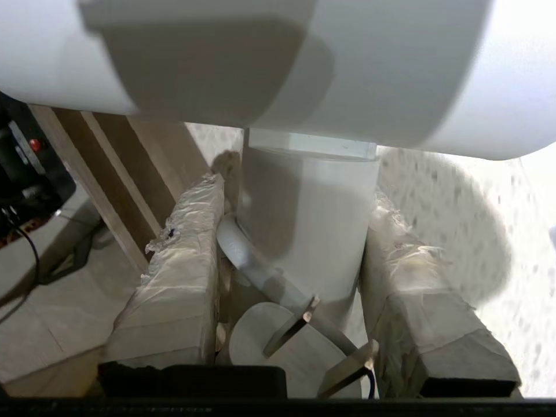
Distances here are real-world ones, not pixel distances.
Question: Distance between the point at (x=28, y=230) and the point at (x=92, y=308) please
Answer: 36.9 centimeters

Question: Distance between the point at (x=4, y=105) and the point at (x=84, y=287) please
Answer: 56.5 centimeters

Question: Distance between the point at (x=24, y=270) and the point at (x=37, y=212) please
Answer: 14.9 centimeters

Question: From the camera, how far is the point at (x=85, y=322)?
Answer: 105.5 centimeters

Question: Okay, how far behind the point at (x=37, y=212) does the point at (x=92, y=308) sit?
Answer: 28.1 centimeters

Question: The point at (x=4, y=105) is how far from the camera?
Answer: 69.0 centimeters

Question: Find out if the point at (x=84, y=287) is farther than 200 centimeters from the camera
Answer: no

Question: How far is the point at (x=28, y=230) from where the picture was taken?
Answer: 78.8 centimeters

